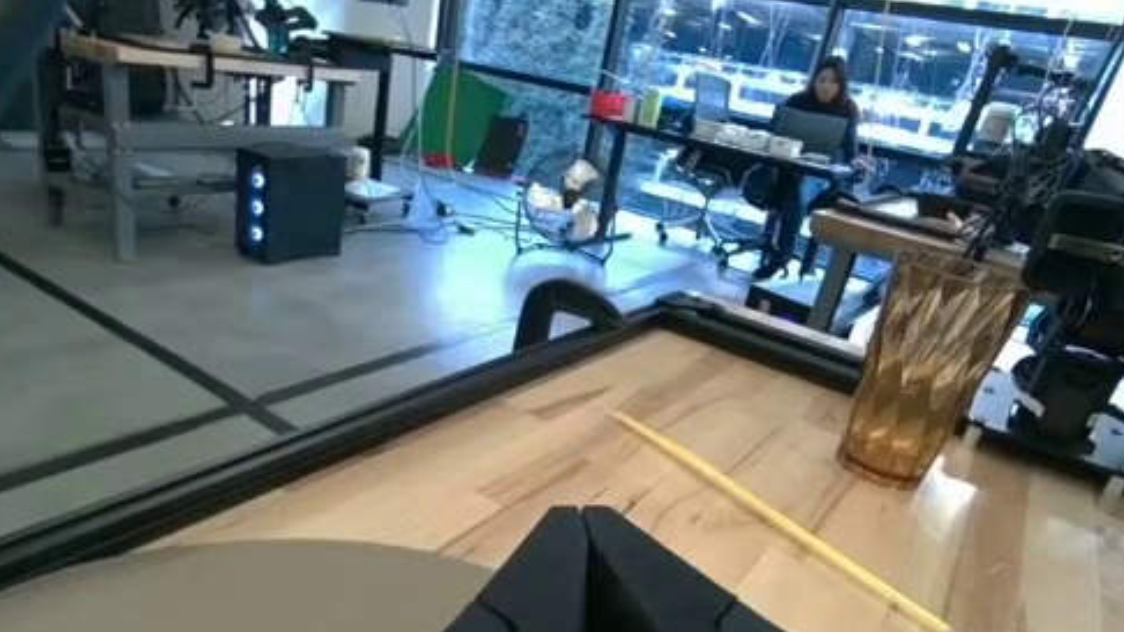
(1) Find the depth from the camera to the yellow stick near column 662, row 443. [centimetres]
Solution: 54.2 cm
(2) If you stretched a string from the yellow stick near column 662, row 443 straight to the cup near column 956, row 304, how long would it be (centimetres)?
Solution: 21.1 cm
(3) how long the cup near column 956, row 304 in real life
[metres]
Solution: 0.164 m
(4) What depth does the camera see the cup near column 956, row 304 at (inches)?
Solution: 19.1 in
